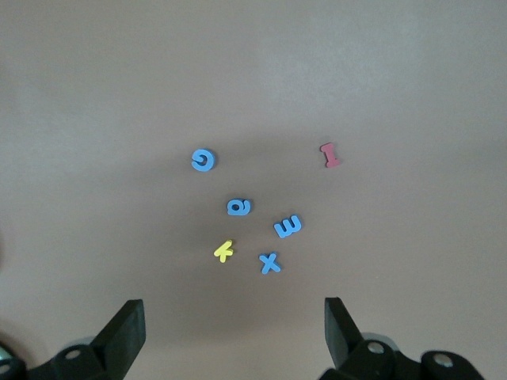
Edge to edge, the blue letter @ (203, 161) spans 3 centimeters.
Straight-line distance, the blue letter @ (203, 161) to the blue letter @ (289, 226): 16 centimeters.
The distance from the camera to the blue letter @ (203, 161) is 44 centimeters.
